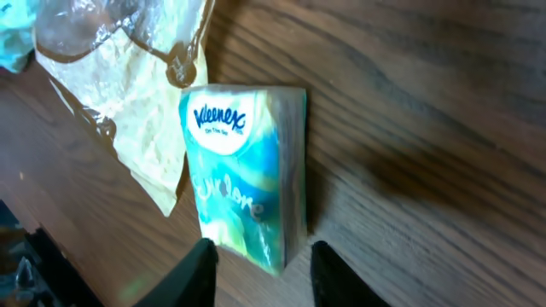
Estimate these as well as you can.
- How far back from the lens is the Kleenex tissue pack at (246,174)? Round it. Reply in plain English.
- It's roughly 4 in from the lens.
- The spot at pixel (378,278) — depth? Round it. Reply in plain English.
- The spot at pixel (378,278) sits about 5 in away.
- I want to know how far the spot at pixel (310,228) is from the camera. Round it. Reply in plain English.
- Its depth is about 5 in.
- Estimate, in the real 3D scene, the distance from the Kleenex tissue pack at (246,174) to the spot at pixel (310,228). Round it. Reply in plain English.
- I'd say 2 in.
